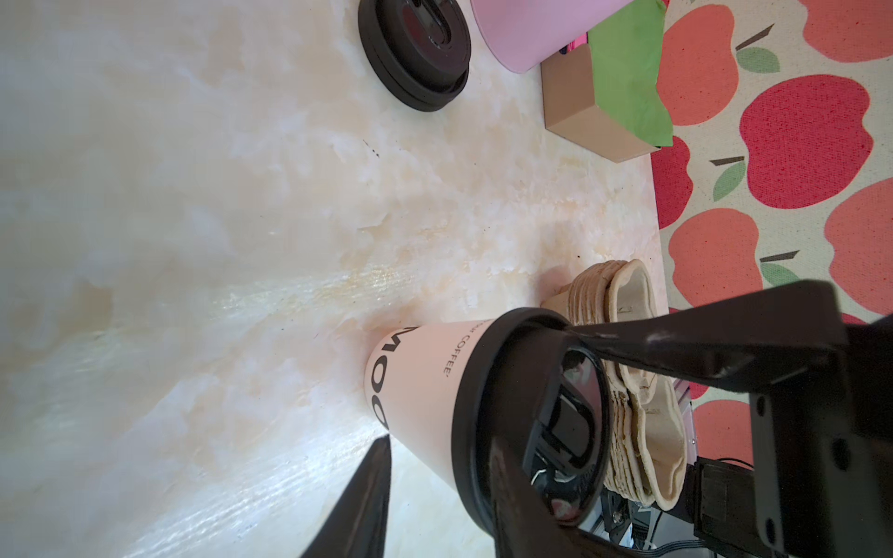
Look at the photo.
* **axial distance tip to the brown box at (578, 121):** 32 centimeters
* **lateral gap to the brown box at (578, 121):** 15 centimeters to the right
